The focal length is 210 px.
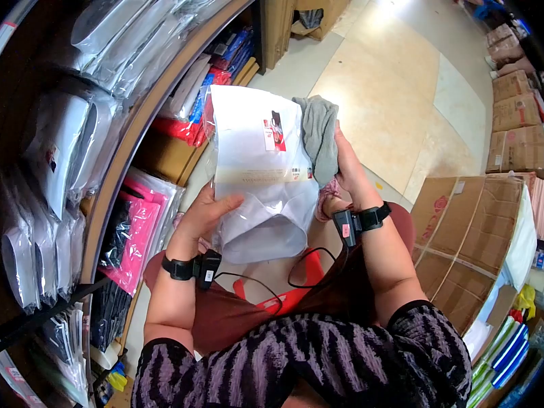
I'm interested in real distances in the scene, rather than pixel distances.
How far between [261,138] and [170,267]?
25.3 centimetres

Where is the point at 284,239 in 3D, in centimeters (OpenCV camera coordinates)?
(2.7, 7.3, 42.9)

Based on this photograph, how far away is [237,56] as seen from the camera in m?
0.582

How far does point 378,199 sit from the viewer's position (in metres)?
0.335

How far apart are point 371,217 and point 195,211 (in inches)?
11.22

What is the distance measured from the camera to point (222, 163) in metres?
0.275

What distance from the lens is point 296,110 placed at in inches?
14.55

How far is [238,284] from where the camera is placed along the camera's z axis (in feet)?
2.713

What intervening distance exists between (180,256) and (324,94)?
0.887 metres

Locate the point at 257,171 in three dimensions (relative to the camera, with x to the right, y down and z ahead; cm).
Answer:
(-2.1, -4.7, 30.5)

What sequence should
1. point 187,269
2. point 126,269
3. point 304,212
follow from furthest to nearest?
point 126,269, point 304,212, point 187,269

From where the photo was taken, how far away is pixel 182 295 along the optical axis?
311mm

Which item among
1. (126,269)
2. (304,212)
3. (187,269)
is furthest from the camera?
(126,269)

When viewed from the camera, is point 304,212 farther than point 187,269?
Yes

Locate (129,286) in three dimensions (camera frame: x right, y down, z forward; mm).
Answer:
(-415, 243, 475)

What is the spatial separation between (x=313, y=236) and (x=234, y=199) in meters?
0.562

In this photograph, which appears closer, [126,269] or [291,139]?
[291,139]

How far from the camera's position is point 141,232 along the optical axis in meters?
0.480

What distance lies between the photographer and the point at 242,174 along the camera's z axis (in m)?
0.297

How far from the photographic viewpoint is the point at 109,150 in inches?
11.51

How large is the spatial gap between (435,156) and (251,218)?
1.153 meters

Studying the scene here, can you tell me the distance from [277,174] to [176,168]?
1.723ft
